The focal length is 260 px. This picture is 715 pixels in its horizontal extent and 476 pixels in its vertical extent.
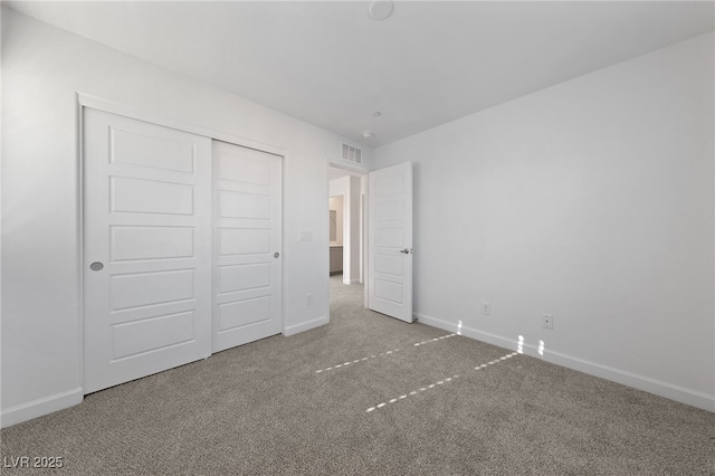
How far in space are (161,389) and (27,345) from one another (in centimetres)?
83

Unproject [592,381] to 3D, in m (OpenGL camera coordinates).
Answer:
(1.92, -1.17, -2.13)

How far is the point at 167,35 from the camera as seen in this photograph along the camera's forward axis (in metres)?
1.85

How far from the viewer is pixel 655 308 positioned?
1.99 meters

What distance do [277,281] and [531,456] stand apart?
8.49 ft

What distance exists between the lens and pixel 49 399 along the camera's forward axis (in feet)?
5.65

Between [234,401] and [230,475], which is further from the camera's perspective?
[234,401]

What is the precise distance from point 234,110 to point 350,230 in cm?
421

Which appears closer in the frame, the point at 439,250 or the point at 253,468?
the point at 253,468

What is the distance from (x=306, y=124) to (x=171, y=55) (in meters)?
1.45

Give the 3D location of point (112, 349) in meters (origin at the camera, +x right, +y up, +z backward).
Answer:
(-1.89, -0.86, -2.02)

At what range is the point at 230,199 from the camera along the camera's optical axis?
2.71m

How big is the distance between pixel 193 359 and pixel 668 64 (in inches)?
178

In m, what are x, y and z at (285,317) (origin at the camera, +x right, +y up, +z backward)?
(-0.84, -0.93, -3.06)

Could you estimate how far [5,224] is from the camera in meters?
1.60

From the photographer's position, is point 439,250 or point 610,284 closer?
point 610,284

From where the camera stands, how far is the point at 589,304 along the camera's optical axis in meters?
2.27

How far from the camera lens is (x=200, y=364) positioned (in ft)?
7.79

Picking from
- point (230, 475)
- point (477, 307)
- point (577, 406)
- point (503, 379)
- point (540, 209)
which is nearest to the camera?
point (230, 475)

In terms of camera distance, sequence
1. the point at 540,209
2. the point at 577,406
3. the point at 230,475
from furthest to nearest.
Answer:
the point at 540,209 > the point at 577,406 > the point at 230,475

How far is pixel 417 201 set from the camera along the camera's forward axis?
3.66m

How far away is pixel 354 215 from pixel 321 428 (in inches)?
212

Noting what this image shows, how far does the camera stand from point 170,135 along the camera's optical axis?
2264mm
